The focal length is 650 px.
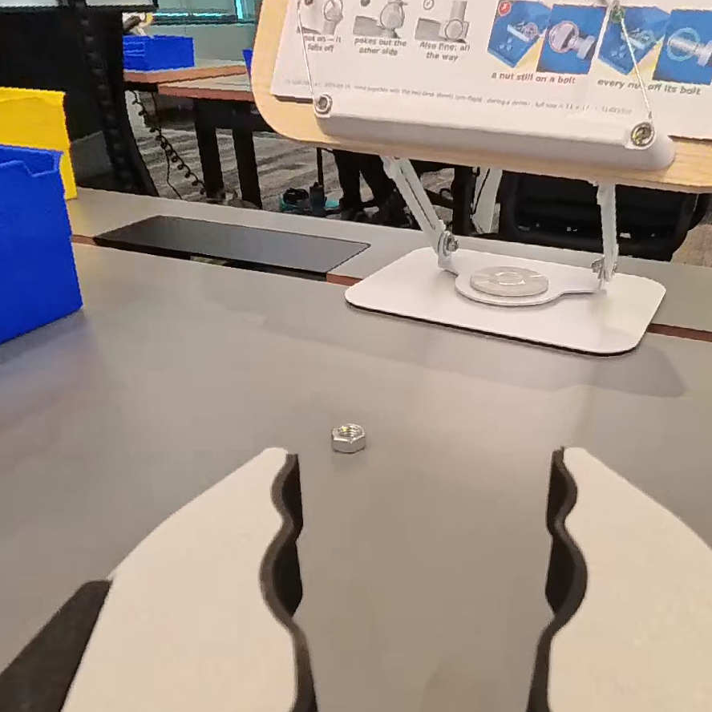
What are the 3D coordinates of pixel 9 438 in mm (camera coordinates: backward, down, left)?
(-359, 49, 178)

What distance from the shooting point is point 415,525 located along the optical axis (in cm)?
27.4

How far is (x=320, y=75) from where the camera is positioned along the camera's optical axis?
466mm

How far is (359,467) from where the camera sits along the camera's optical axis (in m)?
0.318

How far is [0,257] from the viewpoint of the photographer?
45.7 centimetres

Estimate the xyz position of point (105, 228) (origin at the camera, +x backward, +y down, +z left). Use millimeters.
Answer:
(-729, -112, 244)

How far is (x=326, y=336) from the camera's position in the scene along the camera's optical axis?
46.8 cm

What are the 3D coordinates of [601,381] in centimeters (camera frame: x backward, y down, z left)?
(-39.3, 1.9, -15.4)

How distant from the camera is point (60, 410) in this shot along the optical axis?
384mm

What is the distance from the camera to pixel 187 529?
101mm

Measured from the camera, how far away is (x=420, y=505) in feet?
0.941

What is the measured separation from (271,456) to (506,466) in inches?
8.52

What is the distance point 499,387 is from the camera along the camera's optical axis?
0.389m
